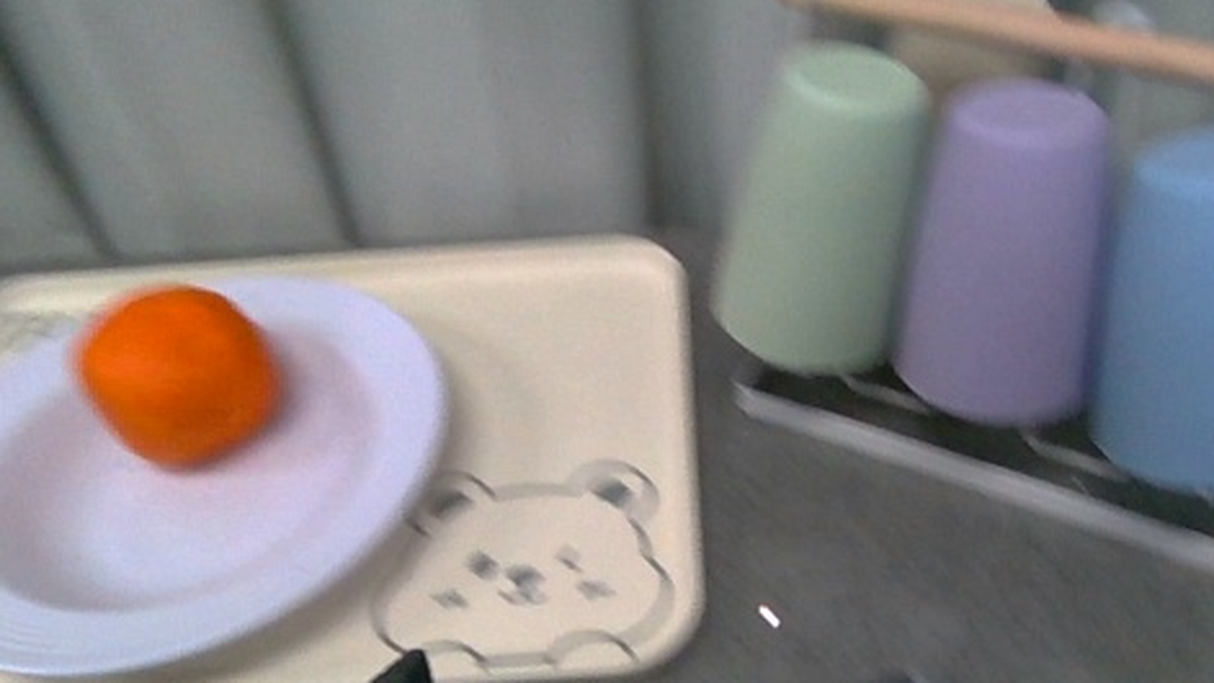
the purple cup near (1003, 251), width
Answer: roughly 2.6 in
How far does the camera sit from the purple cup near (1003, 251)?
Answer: roughly 13.9 in
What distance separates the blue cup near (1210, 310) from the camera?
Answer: roughly 12.9 in
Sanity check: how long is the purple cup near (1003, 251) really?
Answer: roughly 4.8 in
